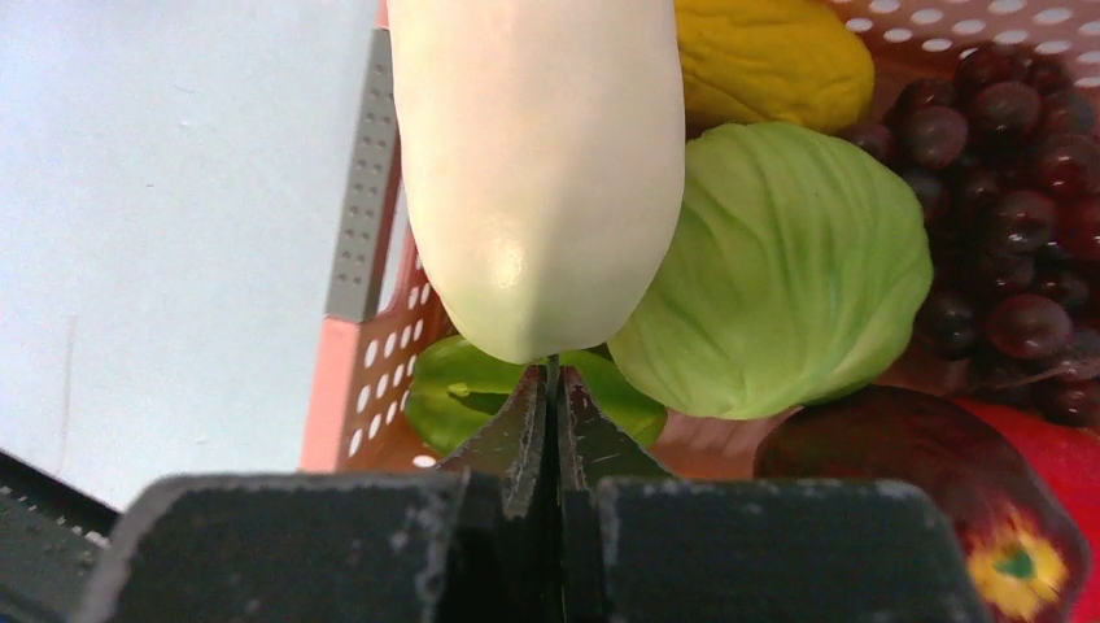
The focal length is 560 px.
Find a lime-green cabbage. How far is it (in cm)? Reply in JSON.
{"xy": [769, 325], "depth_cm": 14.7}
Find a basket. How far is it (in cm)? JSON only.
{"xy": [919, 33], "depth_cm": 19.5}
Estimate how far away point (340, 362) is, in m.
0.159
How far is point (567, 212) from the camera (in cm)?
10.1
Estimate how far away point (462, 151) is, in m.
0.104
